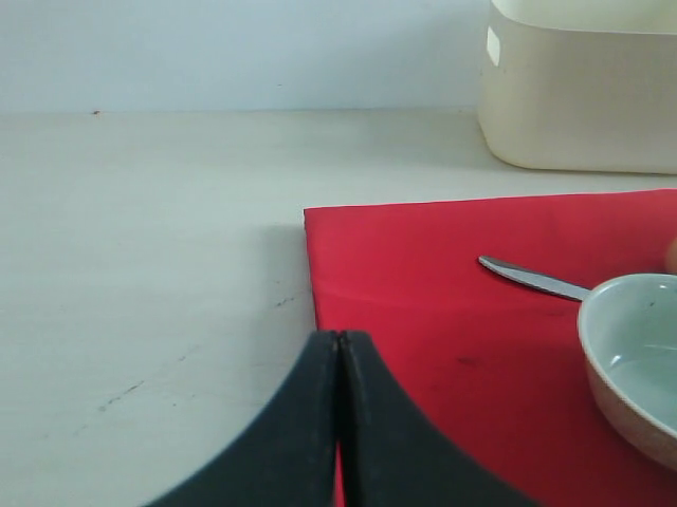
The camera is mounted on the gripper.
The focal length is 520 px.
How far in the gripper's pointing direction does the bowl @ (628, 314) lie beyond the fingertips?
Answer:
approximately 16.6 cm
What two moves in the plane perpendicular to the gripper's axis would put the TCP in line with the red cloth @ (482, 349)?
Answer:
8.8 cm right, 11.0 cm down
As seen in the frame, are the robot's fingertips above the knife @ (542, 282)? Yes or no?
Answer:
no
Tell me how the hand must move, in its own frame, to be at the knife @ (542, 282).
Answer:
14.1 cm right, 9.0 cm down, 22.6 cm forward
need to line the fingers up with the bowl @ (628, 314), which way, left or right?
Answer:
right
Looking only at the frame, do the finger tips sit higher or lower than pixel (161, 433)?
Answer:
higher
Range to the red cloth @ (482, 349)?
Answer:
approximately 32.2 cm
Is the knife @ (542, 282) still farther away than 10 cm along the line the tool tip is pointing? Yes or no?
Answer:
yes
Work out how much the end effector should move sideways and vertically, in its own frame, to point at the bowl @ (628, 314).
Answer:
16.7 cm right, 8.0 cm down
